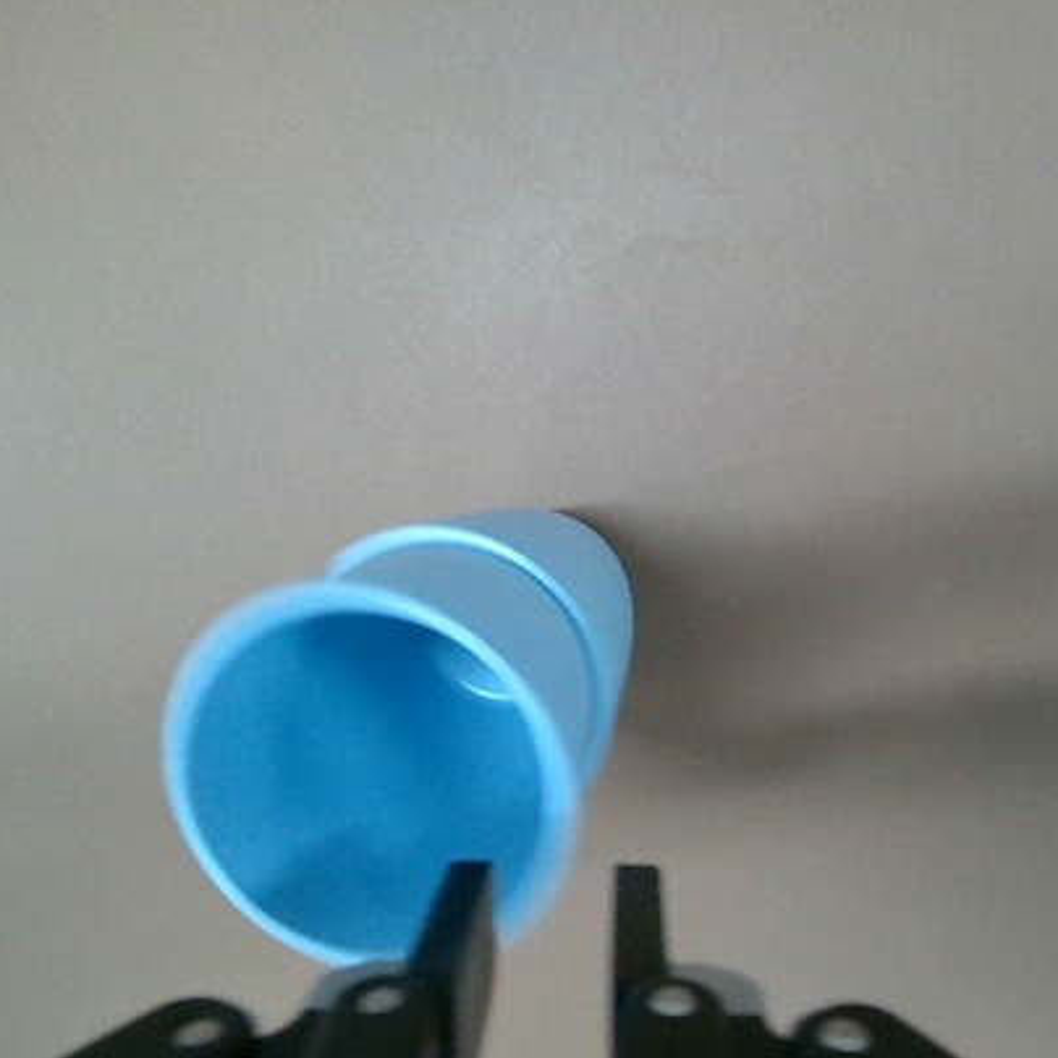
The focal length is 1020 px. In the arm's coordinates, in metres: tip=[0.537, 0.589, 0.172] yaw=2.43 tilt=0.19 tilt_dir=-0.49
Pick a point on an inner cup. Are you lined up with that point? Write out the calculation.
Inner cup: at (357, 766)
Going straight down, the gripper lands at: (686, 658)
Offset right in the picture ≈ -0.065 m
Offset up in the picture ≈ 0.000 m
Picture right, in the arm's axes = (cos(yaw), sin(yaw)) = (cos(2.43), sin(2.43)) = (-0.757, 0.653)
Picture up, in the arm's axes = (-sin(yaw), cos(yaw)) = (-0.653, -0.757)
Move = offset right × picture right + offset up × picture up = -0.065 × (-0.757, 0.653) + 0.000 × (-0.653, -0.757) = (0.049, -0.042) m
Goal = tip + move = (0.537, 0.589) + (0.049, -0.042) = (0.586, 0.547) m
Distance to move = √(0.049² + (-0.042)²) = 0.065 m
Lined up (within 0.02 m)? 0.065 ≥ 0.02, so no
